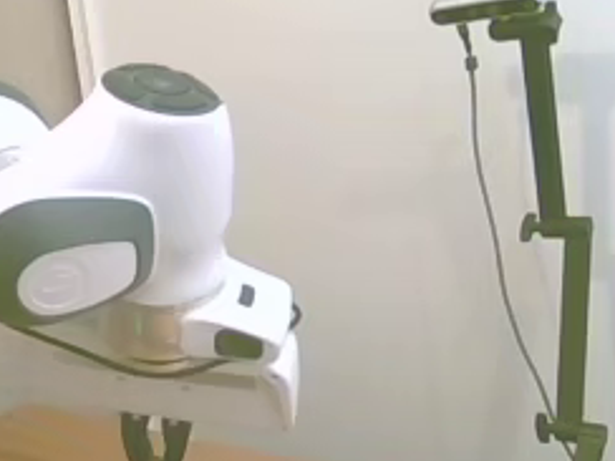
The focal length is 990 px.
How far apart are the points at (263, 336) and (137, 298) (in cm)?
8.5
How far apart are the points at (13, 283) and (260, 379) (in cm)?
20.7
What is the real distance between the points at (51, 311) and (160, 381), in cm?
15.5
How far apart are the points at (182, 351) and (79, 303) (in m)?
0.103
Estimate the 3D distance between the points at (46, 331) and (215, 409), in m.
0.129
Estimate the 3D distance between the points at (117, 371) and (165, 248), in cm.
13.7
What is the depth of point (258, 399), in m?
0.679
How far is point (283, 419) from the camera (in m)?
0.685
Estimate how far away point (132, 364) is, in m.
0.685
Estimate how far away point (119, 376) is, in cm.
69.1
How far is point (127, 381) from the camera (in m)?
0.692
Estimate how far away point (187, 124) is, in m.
0.546
